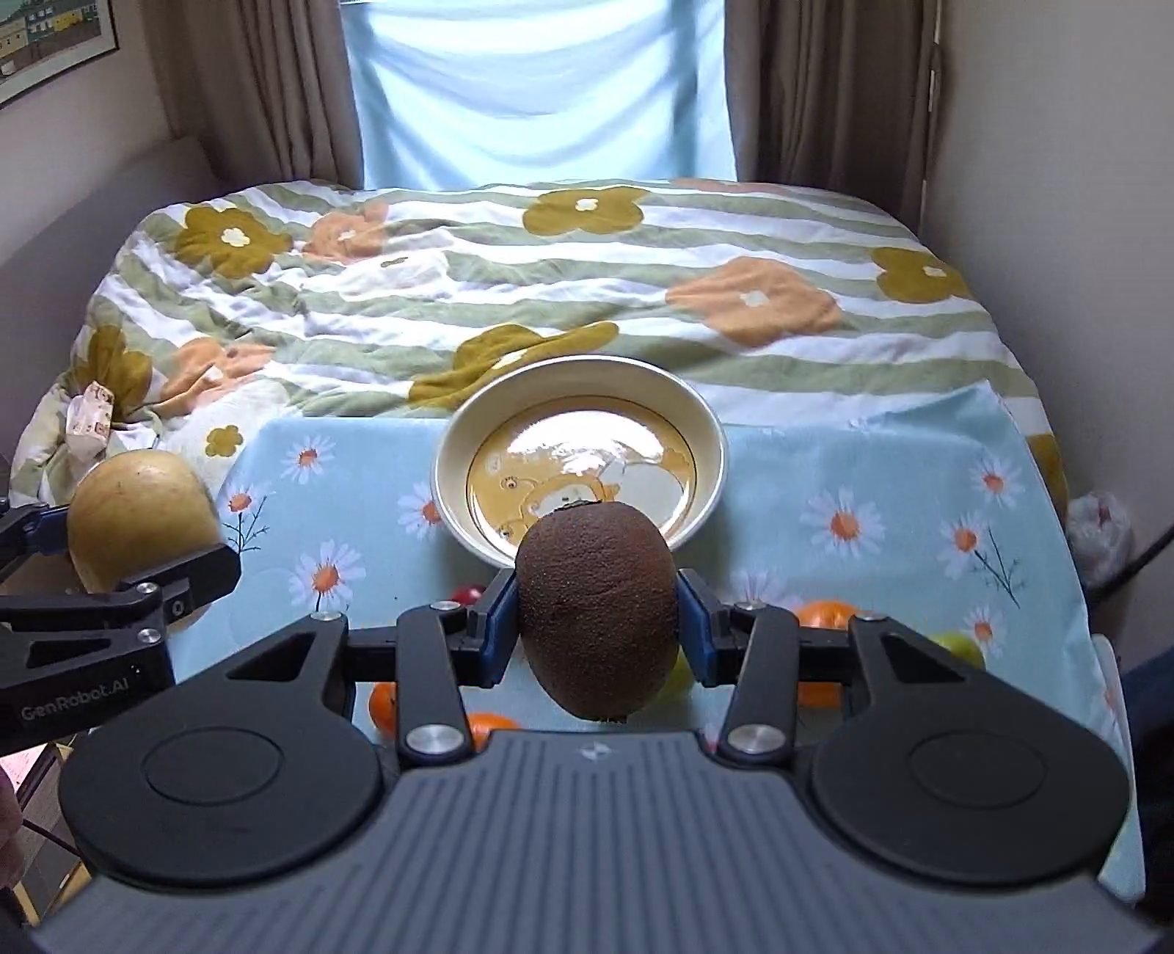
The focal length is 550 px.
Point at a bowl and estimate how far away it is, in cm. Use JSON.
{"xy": [560, 432], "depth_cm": 41.0}
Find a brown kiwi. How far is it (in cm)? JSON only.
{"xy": [596, 574], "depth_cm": 12.5}
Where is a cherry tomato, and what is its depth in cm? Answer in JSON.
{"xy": [381, 704], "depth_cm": 25.0}
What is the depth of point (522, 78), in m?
1.27
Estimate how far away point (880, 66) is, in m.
0.99
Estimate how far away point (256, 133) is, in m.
1.18
